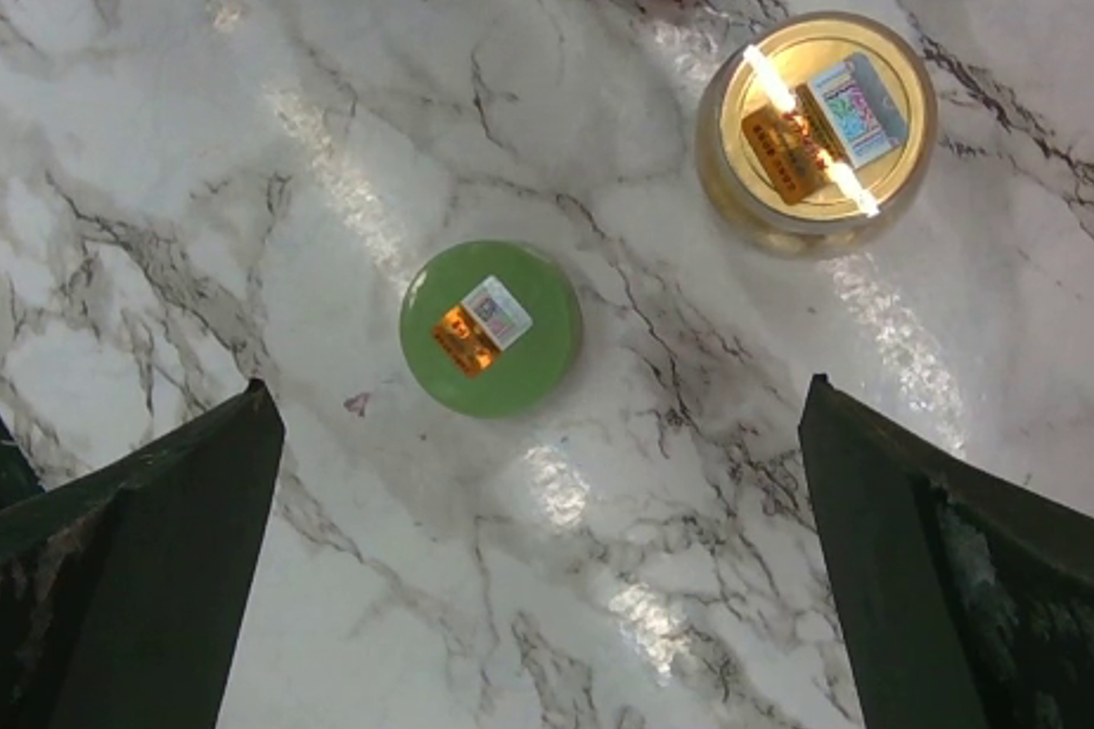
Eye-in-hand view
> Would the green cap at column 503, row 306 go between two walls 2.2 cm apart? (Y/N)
N
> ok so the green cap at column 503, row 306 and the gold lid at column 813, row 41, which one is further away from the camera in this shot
the green cap
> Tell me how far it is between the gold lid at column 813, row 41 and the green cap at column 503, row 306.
12.0 cm
